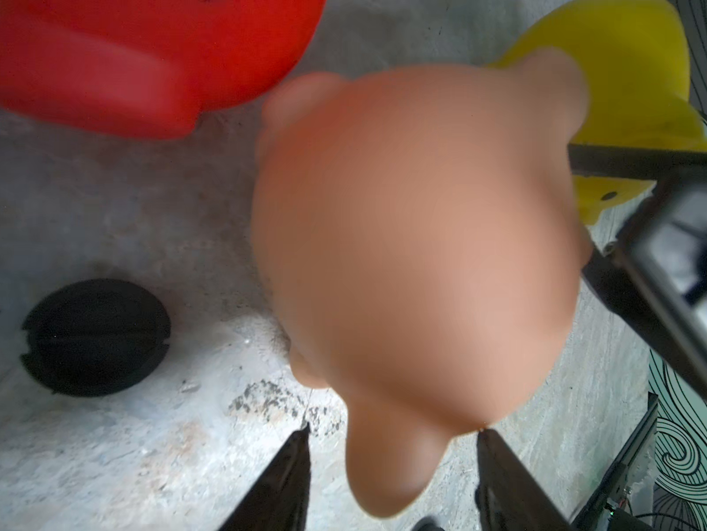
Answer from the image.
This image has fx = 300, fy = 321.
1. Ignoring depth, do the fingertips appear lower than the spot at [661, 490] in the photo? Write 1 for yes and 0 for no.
0.
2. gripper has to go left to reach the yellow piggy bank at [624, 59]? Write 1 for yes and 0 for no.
0
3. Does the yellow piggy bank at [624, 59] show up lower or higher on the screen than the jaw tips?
In the photo, the yellow piggy bank at [624, 59] appears higher than the jaw tips.
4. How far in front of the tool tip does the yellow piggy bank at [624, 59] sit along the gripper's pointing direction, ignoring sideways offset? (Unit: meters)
About 0.115 m, forward only.
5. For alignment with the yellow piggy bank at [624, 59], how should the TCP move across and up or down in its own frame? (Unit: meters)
Move 0.118 m right and 0.110 m up.
